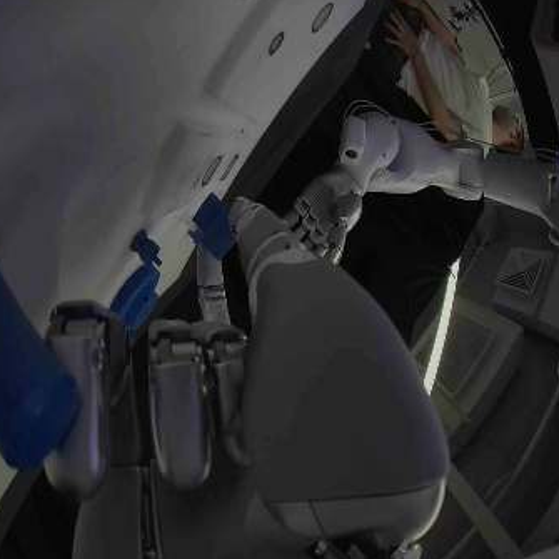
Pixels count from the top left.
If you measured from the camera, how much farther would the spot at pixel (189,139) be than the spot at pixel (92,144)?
The gap is 4.7 centimetres.
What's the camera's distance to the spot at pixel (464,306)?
The depth is 218.4 centimetres.
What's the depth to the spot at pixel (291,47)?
Roughly 11.9 centimetres from the viewpoint.
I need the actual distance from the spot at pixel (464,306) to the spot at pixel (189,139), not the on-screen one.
About 309.7 centimetres.
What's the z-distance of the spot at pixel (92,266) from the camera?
Close to 9.5 centimetres.
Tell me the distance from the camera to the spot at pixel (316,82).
It's 29.1 centimetres away.
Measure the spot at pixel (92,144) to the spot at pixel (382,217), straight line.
approx 123.7 centimetres
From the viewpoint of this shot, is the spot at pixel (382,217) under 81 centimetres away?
No.
